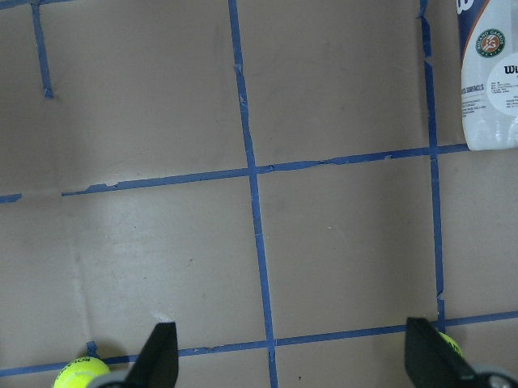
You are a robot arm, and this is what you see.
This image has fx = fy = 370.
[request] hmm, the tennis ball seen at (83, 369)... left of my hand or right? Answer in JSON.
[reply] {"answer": "left"}
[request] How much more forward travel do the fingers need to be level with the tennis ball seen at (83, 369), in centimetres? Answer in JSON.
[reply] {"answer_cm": 29.3}
